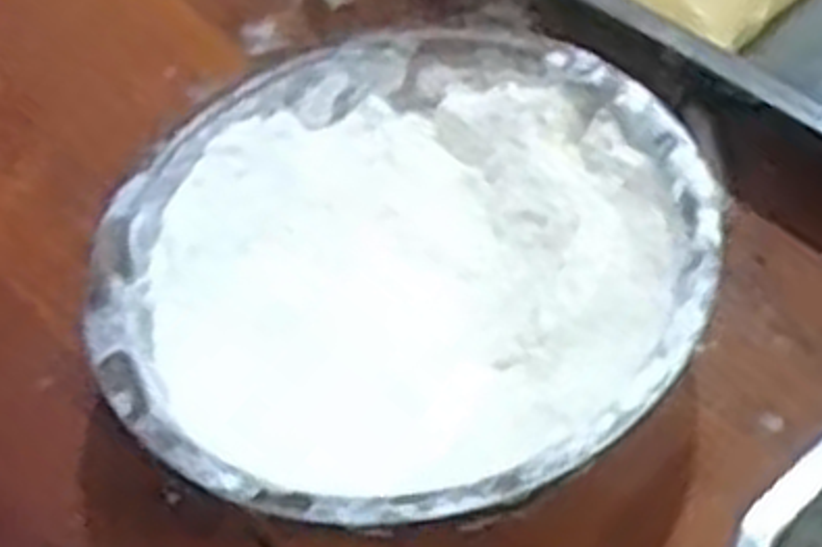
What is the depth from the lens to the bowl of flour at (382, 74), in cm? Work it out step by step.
Edges: (85, 277), (720, 277)
True size parallel to the image plane ≈ 24.1 cm
Size in pixels = 720 - 85 = 635 px
Focal length ≈ 1530 px
Depth = focal length * true size / size in pixels = 1530 * 24.1 / 635 = 58.1 cm
